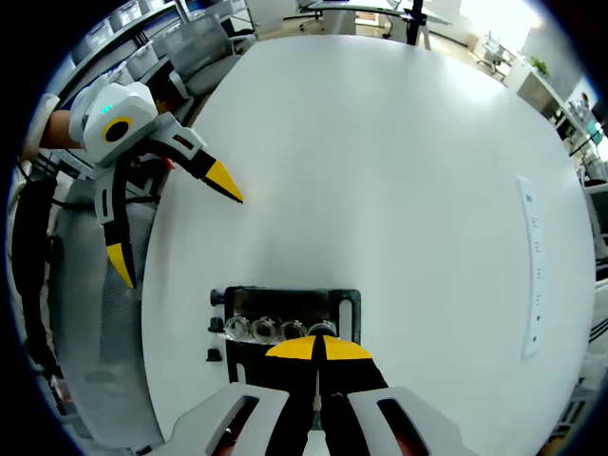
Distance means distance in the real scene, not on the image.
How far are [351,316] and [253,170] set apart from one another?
200 millimetres

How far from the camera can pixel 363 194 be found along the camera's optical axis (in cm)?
21.1

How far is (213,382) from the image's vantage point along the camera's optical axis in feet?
0.570

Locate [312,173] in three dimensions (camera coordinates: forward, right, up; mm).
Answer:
(221, -2, 77)

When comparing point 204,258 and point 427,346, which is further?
point 204,258

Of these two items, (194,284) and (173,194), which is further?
(173,194)

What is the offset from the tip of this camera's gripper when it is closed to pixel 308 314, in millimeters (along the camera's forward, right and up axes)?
(21, -9, 5)

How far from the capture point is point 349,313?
0.182m

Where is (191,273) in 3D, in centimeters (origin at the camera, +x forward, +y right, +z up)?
(20.6, -14.6, -3.8)

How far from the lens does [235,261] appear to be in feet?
0.672

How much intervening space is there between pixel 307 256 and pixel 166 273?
186 millimetres

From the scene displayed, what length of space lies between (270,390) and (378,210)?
193 mm

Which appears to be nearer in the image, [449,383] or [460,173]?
[449,383]

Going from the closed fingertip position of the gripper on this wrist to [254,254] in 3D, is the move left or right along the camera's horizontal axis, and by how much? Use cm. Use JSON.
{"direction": "left", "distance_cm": 6.7}

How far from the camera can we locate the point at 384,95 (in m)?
0.249

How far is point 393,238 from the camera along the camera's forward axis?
197mm

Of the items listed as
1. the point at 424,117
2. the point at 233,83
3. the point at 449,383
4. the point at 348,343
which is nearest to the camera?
the point at 348,343

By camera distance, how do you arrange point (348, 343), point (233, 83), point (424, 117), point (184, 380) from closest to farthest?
1. point (348, 343)
2. point (184, 380)
3. point (424, 117)
4. point (233, 83)

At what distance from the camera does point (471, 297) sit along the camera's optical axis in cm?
17.4

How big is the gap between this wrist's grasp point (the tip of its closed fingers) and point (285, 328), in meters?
0.027

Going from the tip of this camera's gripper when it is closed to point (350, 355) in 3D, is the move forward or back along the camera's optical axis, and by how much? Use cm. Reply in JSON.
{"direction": "back", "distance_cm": 4.3}

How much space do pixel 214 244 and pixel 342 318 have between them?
0.161 m

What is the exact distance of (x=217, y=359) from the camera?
0.171m

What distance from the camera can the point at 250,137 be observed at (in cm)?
24.3

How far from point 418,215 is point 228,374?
0.915 ft

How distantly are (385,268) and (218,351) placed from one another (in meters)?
0.200

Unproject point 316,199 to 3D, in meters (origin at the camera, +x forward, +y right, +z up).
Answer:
(0.213, 0.003, 0.044)
